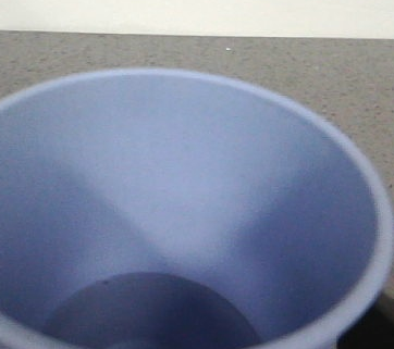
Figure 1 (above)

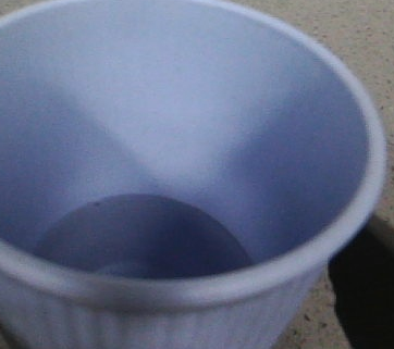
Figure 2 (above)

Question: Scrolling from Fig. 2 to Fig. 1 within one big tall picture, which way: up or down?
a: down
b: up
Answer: b

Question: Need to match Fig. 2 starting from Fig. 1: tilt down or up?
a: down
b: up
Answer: a

